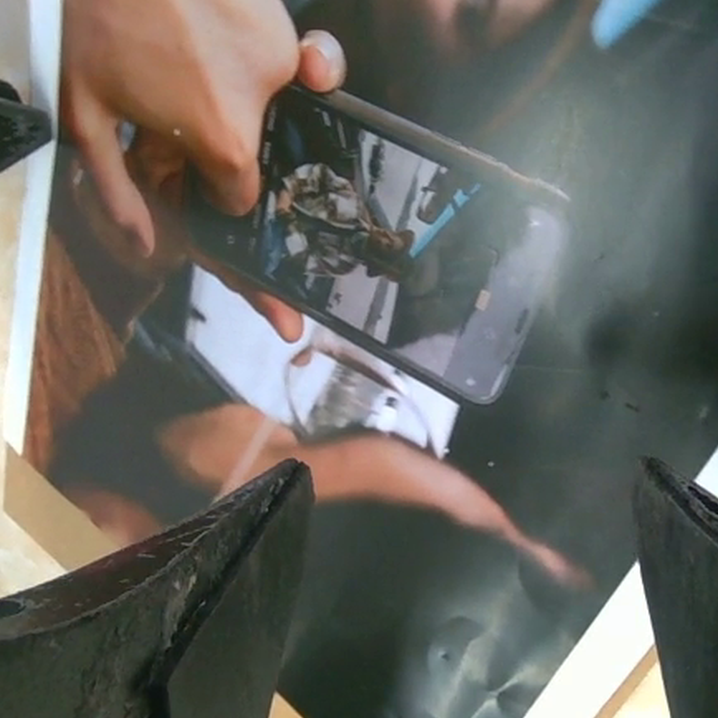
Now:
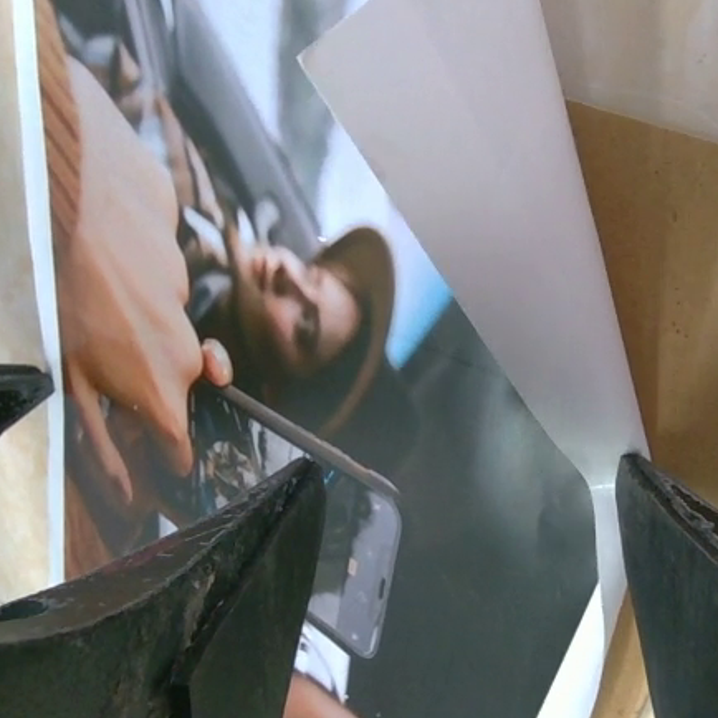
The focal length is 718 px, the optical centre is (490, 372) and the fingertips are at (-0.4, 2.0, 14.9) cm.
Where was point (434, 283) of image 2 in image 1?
out of view
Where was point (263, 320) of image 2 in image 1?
out of view
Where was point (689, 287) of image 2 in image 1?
out of view
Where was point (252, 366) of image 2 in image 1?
[380, 57]
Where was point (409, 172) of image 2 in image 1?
out of view
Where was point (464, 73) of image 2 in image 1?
out of view
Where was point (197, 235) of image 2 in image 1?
out of view
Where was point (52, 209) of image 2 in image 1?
out of view
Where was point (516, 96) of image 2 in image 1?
out of view
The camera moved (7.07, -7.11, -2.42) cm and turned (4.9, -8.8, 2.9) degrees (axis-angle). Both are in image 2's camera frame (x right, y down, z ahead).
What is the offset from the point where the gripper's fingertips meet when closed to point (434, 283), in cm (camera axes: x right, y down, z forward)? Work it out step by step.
In image 1: out of view, so can't triangulate
Depth ≈ 17.5 cm
Right of the camera = (x − centre x) × depth ÷ focal length = (434 − 490) × 17.5 ÷ 718 = -1.4 cm
Down from the camera = (y − centre y) × depth ÷ focal length = (283 − 372) × 17.5 ÷ 718 = -2.2 cm
From the fingertips = (right, down, depth) − fingertips = (-1.4, -2.2, 17.5) − (-0.4, 2.0, 14.9) = (-1.0, -4.2, 2.6) cm
Would closing now pinch that exact spot? no
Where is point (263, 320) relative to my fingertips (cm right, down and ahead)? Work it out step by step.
In image 1: out of view, so can't triangulate
Depth ≈ 22.1 cm
Right of the camera = (x − centre x) × depth ÷ focal length = (263 − 490) × 22.1 ÷ 718 = -7.0 cm
Down from the camera = (y − centre y) × depth ÷ focal length = (320 − 372) × 22.1 ÷ 718 = -1.6 cm
From the fingertips = (right, down, depth) − fingertips = (-7.0, -1.6, 22.1) − (-0.4, 2.0, 14.9) = (-6.6, -3.6, 7.2) cm
Would closing now pinch that exact spot? no
